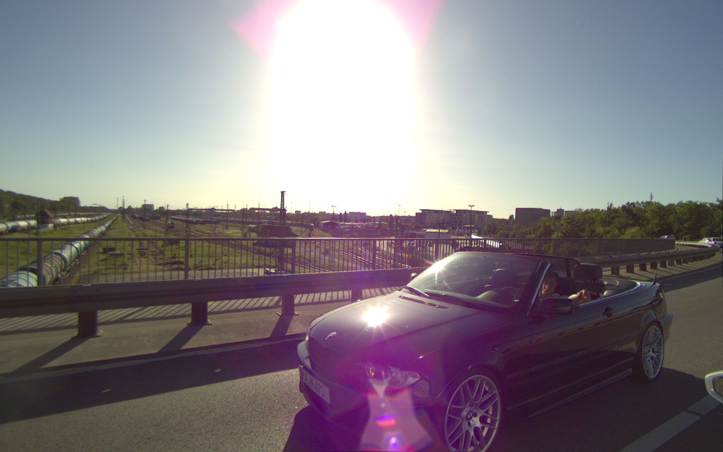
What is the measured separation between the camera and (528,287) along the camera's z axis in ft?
16.4

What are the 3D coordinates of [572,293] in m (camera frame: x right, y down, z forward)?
(1.91, 0.57, 3.40)

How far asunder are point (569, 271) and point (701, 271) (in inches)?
556

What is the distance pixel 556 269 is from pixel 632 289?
1.28m

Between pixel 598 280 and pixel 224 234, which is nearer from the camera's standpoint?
pixel 598 280

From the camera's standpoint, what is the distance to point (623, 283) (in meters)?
4.23

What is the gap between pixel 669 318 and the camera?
4.17 m

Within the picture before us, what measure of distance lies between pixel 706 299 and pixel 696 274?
6844 mm

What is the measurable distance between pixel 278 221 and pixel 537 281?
208 feet

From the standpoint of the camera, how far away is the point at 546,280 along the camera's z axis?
479 cm

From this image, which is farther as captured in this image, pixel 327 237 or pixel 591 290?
pixel 327 237

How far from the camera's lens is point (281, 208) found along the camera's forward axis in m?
65.9

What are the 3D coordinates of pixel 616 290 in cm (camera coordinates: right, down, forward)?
(240, 56, 351)

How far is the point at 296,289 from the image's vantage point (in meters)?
5.91

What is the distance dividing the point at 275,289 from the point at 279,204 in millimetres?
61700

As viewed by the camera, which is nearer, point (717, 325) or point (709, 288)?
point (717, 325)

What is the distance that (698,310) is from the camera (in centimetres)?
736

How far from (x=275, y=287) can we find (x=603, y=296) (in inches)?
167

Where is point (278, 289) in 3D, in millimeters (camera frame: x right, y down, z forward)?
(-1323, 896, 5702)

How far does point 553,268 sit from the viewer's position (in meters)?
4.90

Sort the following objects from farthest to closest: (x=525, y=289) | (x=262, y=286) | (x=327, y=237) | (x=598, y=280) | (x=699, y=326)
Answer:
(x=327, y=237) > (x=699, y=326) > (x=262, y=286) > (x=525, y=289) > (x=598, y=280)

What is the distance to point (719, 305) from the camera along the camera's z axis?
793 centimetres

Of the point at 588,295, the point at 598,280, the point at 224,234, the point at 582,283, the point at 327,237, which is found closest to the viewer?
the point at 582,283
